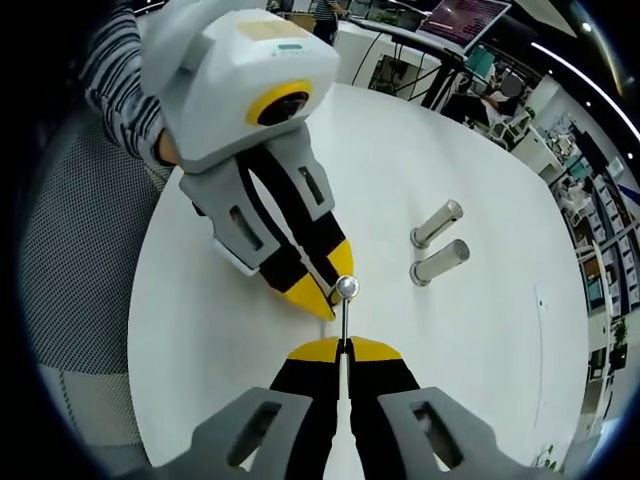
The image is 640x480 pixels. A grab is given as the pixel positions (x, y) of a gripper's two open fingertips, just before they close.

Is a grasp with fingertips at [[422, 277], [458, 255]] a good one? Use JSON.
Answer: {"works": true}

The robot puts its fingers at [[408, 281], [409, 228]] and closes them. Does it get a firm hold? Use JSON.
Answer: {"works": false, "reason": "misses"}

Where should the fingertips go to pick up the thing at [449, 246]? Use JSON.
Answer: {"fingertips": [[429, 243], [449, 282]]}

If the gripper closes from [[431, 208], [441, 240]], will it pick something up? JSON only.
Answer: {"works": true}

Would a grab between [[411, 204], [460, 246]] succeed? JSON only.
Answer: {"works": true}

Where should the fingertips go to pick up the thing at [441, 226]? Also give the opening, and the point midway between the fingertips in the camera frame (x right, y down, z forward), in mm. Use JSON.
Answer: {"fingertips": [[423, 208], [449, 241]], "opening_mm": 42, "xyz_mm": [103, -19, 190]}

